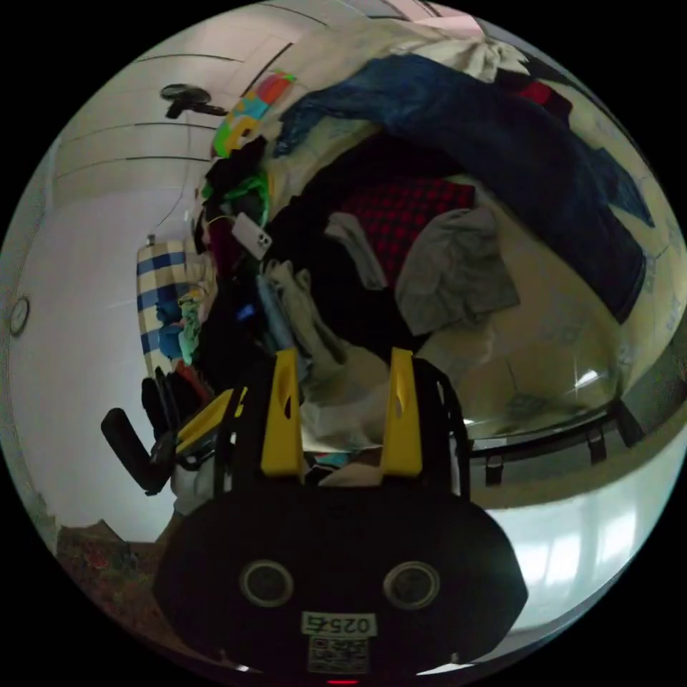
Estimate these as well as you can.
Estimate the distance from the camera to point <234, 257>. Answer in cm.
Answer: around 38.8 centimeters
how far is it the grey garment near <451, 272> to point <477, 278>
Answer in cm.
Answer: around 2.9 centimeters
What distance is the white phone near <253, 236> from the camera at? Answer in cm.
Answer: around 35.2 centimeters
I'd like the distance from the camera to the grey garment near <451, 272>. Answer in cm.
Answer: around 17.5 centimeters
Tell me if point <429, 181> is nearer to the camera than 6.8 centimeters.
Answer: nope
